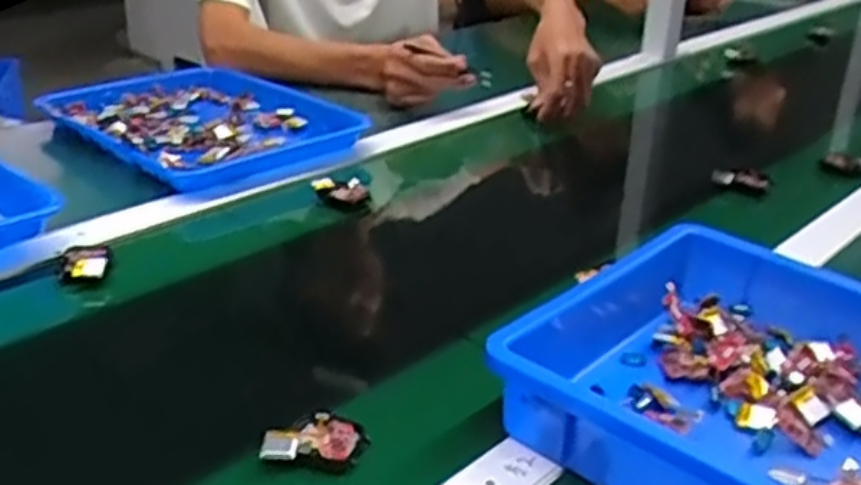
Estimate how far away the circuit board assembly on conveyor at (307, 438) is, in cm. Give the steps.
Edges: (265, 431), (366, 447)
Actual size ~ 6.0 cm
Size in pixels = sqrt((366 - 265)**2 + (447 - 431)**2) = 102 px
Focal length ~ 890 px
Distance from the camera = focal length * actual size / size in pixels = 890 * 6.0 / 102 = 52.4 cm
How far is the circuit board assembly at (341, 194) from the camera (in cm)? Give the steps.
Edges: (315, 193), (370, 193)
Actual size ~ 5.3 cm
Size in pixels = 370 - 315 = 55 px
Distance from the camera = focal length * actual size / size in pixels = 890 * 5.3 / 55 = 85.8 cm
